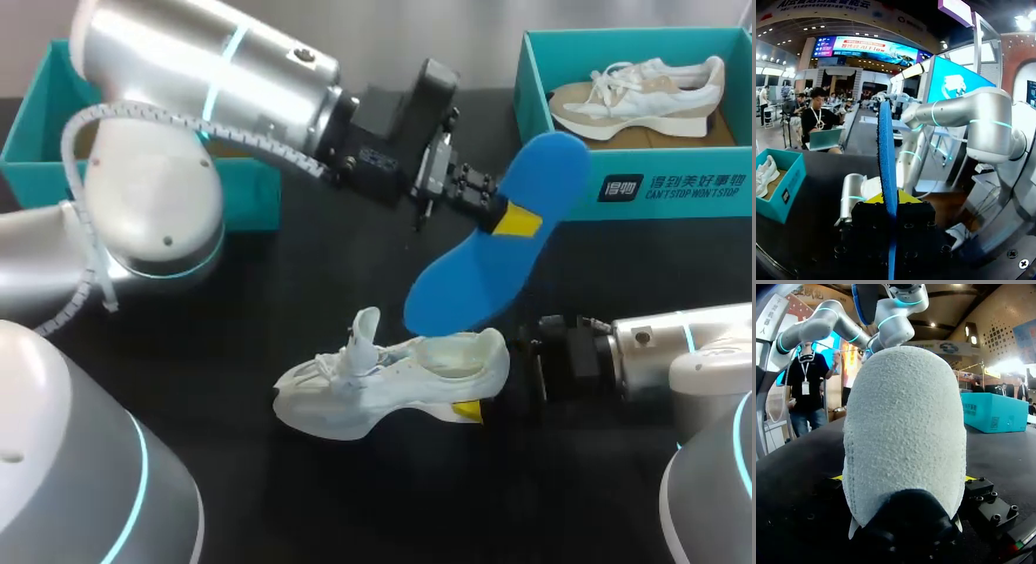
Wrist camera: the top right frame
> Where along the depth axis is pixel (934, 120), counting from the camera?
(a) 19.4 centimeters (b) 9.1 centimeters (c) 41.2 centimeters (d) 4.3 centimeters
(c) 41.2 centimeters
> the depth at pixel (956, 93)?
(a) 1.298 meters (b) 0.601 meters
(a) 1.298 meters
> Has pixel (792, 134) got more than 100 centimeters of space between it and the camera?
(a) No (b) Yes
(b) Yes
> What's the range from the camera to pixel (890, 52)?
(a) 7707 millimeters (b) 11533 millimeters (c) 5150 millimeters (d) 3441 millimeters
(c) 5150 millimeters
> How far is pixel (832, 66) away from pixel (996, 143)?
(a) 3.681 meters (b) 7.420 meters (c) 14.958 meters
(b) 7.420 meters
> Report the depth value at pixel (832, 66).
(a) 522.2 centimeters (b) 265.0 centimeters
(a) 522.2 centimeters
